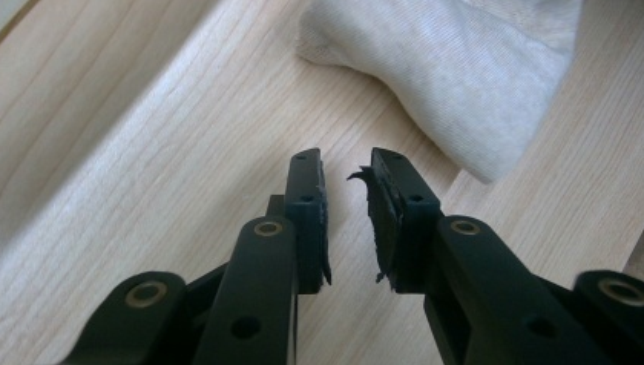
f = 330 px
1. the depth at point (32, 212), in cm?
10.4 cm.
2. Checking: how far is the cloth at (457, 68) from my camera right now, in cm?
11.1 cm.
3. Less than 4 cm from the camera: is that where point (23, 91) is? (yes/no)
No.
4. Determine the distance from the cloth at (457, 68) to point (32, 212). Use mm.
145 mm.
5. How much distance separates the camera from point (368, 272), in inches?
4.9 in.
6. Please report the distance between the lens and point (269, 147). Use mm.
119 mm.
